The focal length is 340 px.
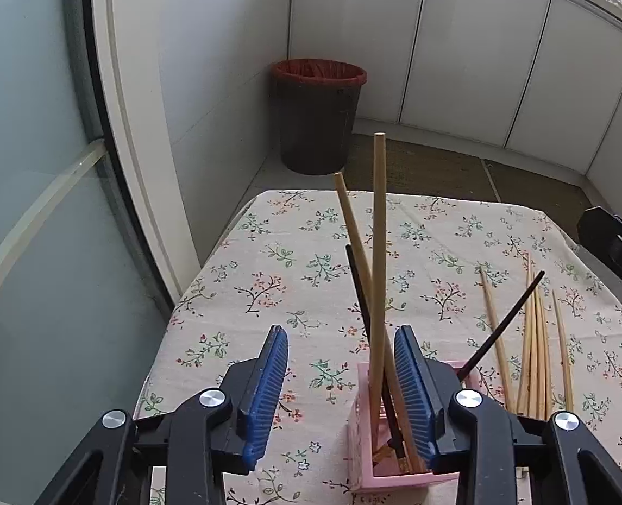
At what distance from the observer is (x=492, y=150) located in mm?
1053

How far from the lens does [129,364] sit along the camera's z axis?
28.9 cm

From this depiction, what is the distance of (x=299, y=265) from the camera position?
0.379 metres

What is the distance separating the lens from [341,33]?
88.2 centimetres

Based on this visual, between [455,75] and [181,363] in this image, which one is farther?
[455,75]

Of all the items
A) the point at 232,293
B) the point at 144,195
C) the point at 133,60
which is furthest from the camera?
the point at 232,293

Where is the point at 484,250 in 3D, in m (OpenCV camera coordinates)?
(0.223, -0.003, 0.394)

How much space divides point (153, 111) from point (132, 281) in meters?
0.159

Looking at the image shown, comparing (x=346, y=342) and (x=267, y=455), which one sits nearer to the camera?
(x=267, y=455)

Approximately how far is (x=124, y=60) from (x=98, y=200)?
11.0 cm

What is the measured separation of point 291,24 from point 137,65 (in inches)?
35.08

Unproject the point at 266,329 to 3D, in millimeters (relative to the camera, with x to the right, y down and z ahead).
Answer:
(-44, 75, 321)

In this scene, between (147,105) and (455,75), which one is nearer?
(147,105)

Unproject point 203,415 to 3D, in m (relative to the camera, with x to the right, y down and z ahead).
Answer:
(-0.026, 0.038, 0.071)

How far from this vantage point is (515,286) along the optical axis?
36.0 centimetres

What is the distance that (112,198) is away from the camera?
24.3cm

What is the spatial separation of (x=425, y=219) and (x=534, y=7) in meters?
0.899

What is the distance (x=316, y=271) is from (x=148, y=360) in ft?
0.713

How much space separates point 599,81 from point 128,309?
139.0cm

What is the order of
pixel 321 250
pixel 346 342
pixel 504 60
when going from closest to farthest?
pixel 346 342, pixel 321 250, pixel 504 60

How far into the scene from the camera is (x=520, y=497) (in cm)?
19.1

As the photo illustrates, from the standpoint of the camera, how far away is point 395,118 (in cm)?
105.7

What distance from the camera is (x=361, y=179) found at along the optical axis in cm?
95.9
